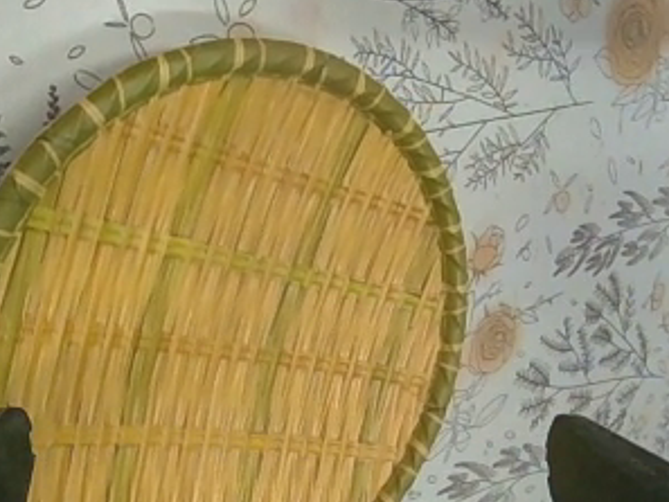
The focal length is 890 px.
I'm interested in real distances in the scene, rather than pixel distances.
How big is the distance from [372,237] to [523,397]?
136 mm

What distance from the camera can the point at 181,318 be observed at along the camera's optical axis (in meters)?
0.25

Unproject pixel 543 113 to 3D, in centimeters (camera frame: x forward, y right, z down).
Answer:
(35.1, 8.1, -5.3)

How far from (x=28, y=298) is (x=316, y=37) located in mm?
120

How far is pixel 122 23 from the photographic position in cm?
23.3

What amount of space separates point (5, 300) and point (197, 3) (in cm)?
9.7

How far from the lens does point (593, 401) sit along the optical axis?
0.42 meters

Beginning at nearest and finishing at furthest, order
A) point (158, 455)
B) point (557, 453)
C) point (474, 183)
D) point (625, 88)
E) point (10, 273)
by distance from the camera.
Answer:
point (557, 453)
point (10, 273)
point (158, 455)
point (474, 183)
point (625, 88)

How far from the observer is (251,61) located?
0.760ft

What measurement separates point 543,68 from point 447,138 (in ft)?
0.19

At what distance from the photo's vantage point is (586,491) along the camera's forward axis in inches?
5.10

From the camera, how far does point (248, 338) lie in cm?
26.8

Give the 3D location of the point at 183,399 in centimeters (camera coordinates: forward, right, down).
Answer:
(25.6, -4.4, 4.4)

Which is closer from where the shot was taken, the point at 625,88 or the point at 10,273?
the point at 10,273

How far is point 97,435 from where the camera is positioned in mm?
235

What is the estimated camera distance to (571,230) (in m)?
0.38

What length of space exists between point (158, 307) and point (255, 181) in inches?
1.78

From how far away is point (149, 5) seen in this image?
23.7 cm

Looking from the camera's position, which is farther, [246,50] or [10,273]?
[246,50]

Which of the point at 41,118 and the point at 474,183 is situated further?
the point at 474,183

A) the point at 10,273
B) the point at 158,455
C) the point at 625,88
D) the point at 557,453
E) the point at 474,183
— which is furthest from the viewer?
the point at 625,88

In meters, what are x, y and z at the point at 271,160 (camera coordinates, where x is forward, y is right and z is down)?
(0.254, -0.018, -0.025)
